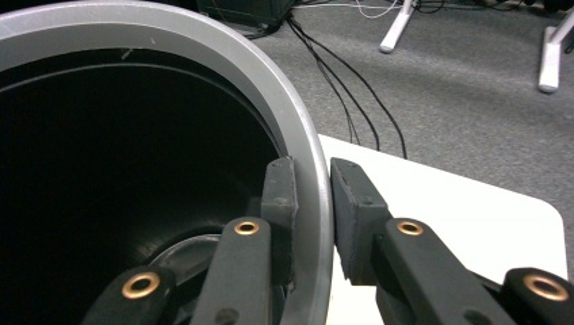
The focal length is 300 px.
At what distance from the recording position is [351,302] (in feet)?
1.087

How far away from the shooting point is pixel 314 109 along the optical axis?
4.490ft

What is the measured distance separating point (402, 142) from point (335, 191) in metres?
1.237

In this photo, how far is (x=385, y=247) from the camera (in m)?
0.068

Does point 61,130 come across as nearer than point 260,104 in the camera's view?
No

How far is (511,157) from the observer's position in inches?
45.65

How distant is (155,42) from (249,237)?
0.151m

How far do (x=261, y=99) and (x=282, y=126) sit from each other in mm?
24

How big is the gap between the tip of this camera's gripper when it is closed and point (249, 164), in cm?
8.3

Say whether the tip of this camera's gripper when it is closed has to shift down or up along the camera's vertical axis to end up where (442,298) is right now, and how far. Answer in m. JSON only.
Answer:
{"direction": "down", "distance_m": 0.017}

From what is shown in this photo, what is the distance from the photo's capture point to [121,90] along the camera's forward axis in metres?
0.190

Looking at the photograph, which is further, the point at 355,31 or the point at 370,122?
the point at 355,31

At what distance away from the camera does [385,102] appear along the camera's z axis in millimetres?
1365

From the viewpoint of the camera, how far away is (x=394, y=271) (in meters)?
0.063

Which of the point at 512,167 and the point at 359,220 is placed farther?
the point at 512,167

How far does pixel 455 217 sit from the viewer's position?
1.251ft

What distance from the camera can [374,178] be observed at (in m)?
0.421

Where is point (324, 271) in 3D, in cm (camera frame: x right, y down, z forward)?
(1.1, 3.1, 8.3)

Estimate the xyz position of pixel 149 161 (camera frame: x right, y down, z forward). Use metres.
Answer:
(-0.100, 0.000, 0.215)

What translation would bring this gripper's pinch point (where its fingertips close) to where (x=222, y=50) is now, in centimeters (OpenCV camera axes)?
(-4.0, -6.2, 3.4)

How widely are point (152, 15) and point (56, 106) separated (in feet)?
0.293

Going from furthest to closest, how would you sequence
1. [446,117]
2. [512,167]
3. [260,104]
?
1. [446,117]
2. [512,167]
3. [260,104]

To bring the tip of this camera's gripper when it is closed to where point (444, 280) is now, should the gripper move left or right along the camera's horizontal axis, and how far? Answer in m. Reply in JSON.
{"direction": "right", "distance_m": 0.020}

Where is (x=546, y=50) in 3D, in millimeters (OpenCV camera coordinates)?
(1284, -549, 1443)

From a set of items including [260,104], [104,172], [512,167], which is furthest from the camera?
[512,167]

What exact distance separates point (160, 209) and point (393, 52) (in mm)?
1617

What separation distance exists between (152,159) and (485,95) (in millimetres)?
1560
